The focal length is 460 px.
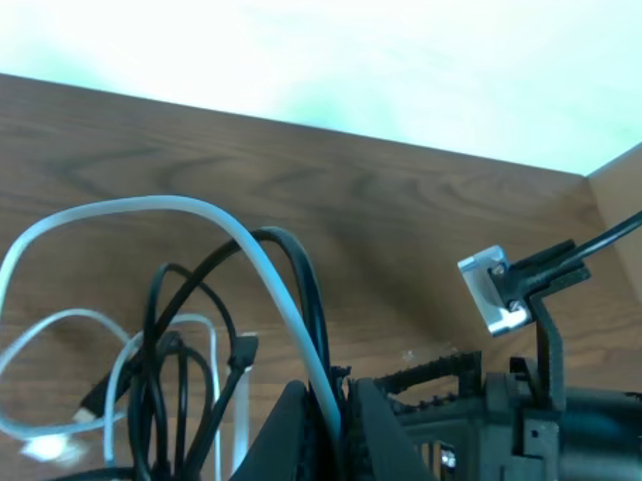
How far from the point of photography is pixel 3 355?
35.1cm

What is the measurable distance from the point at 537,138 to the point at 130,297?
642mm

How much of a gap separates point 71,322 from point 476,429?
0.340 m

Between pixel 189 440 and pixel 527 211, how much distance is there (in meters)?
0.619

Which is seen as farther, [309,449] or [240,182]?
[240,182]

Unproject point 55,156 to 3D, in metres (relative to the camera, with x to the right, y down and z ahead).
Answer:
(-0.251, -0.079, 0.435)

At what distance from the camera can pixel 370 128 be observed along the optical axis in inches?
24.95

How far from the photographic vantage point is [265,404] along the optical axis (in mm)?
425

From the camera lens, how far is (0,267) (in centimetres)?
37.4

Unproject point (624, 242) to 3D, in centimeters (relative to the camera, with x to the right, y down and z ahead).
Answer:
(54.9, 0.4, 81.0)

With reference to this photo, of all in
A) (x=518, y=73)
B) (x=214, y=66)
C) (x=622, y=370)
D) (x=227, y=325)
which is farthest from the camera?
(x=622, y=370)

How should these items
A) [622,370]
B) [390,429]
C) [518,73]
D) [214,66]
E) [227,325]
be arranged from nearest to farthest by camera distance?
[390,429] < [227,325] < [214,66] < [518,73] < [622,370]

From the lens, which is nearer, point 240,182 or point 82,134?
point 82,134

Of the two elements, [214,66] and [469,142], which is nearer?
[214,66]

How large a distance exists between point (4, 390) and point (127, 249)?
0.146m

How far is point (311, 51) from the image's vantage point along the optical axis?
491 millimetres

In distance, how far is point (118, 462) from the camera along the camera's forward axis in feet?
1.162

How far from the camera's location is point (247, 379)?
0.427 meters

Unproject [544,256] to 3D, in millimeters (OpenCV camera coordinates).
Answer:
(108, 8, 219)

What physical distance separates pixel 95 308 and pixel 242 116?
0.286 m

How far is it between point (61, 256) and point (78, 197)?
6.1cm

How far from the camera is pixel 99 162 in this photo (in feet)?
1.485

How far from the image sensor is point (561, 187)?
83.0 cm
